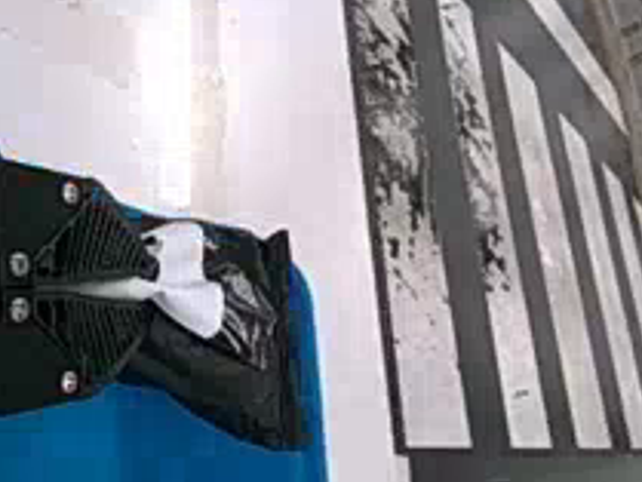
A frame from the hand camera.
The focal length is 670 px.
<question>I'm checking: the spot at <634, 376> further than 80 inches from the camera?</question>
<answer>Yes</answer>
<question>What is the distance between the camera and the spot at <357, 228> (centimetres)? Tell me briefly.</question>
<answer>Seen from the camera, the spot at <357, 228> lies at a depth of 53.6 centimetres.</answer>
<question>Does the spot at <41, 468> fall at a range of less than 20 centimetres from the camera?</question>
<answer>No</answer>
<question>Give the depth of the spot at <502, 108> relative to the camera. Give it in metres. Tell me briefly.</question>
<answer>From where the picture was taken, the spot at <502, 108> is about 3.514 metres away.</answer>
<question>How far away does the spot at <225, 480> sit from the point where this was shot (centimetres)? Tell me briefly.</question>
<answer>The spot at <225, 480> appears at a camera distance of 30.8 centimetres.</answer>
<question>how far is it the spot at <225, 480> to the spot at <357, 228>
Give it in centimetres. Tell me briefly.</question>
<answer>The distance from the spot at <225, 480> to the spot at <357, 228> is 26.8 centimetres.</answer>
